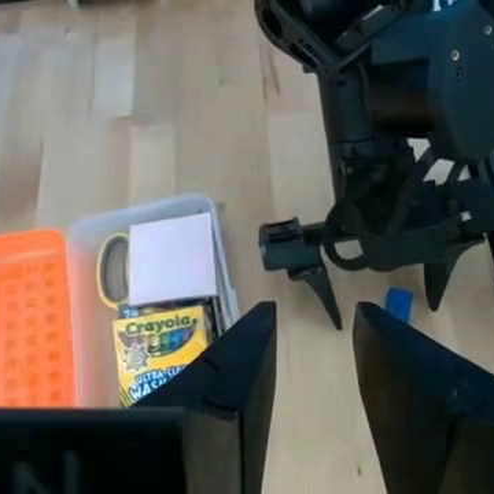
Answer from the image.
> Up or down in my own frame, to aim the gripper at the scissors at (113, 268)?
In the end effector's frame, the vertical direction toward the scissors at (113, 268) is down.
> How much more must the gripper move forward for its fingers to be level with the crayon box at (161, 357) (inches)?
Ignoring sideways offset, the crayon box at (161, 357) is ahead of the fingertips along the approach axis by 7.6 inches.
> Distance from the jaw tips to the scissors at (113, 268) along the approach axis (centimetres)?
The forward distance from the fingertips along the approach axis to the scissors at (113, 268) is 27.4 centimetres.
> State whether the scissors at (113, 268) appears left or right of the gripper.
To reach the scissors at (113, 268), the hand has to go left.
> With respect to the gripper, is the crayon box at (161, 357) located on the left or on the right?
To reach the crayon box at (161, 357), the hand has to go left.
